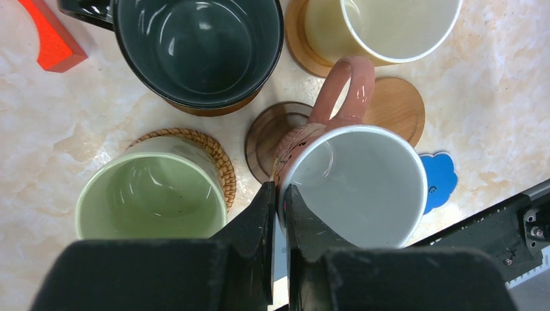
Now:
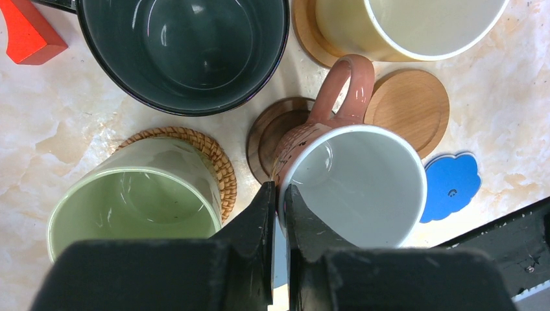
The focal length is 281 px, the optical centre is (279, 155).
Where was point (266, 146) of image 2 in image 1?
[263, 146]
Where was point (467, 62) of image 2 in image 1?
[438, 71]
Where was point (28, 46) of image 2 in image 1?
[56, 55]
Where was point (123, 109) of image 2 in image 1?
[134, 112]
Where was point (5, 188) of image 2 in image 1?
[22, 186]
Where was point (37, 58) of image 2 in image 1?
[61, 66]
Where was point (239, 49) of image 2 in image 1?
[238, 59]
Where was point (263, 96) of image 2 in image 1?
[259, 101]
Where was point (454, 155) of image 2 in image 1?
[432, 154]
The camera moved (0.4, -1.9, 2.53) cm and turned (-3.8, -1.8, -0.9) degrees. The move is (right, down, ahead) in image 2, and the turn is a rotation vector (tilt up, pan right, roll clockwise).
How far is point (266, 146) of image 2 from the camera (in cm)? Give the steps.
Same point in image 1: (263, 146)
Lens distortion: small
With the camera's turn undone = (263, 146) rotated by (3.8, 1.8, 0.9) degrees = (272, 127)
Disparity in y = 127 − 146 = -19 px
Pixels from centre = 127 − 155 = -28 px
Depth = (focal length × move down − pixels from centre × move ahead) ÷ disparity = (281 × (-1.9) − (-28) × 2.53) ÷ (-19) = (-533.9 − (-70.84)) ÷ (-19) = -463.06 ÷ (-19) = 24.4 cm
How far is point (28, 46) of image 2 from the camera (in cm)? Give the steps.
Same point in image 1: (56, 55)
Lens distortion: small
With the camera's turn undone = (56, 55) rotated by (3.8, 1.8, 0.9) degrees = (66, 33)
Disparity in x = 66 − 28 = 38 px
Pixels from centre = 66 − 279 = -213 px
Depth = (focal length × move right − pixels from centre × move ahead) ÷ disparity = (281 × 0.4 − (-213) × 2.53) ÷ 38 = (112.4 − (-538.89)) ÷ 38 = 651.29 ÷ 38 = 17.1 cm
